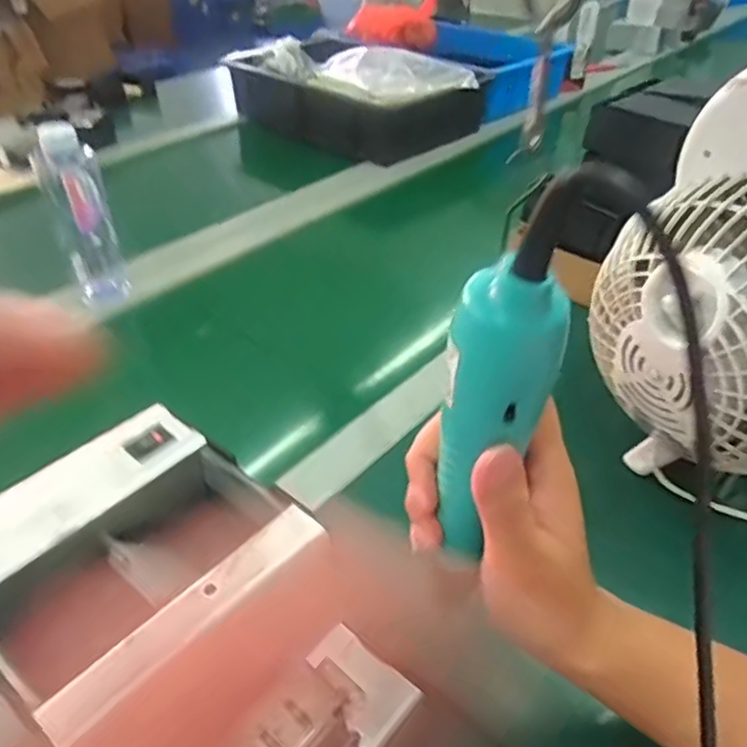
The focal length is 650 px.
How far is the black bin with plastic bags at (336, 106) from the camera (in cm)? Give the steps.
Endpoints: (223, 59), (486, 104)
Physical size ≈ 46.2 cm
Size in pixels = √((486 − 223)² + (104 − 59)²) = 267 px
Depth = focal length × physical size ÷ size in pixels = 650 × 46.2 ÷ 267 = 112.5 cm
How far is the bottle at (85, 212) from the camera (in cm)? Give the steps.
Endpoints: (48, 122), (118, 301)
Physical size ≈ 19.2 cm
Size in pixels = √((118 − 48)² + (301 − 122)²) = 192 px
Depth = focal length × physical size ÷ size in pixels = 650 × 19.2 ÷ 192 = 65.0 cm
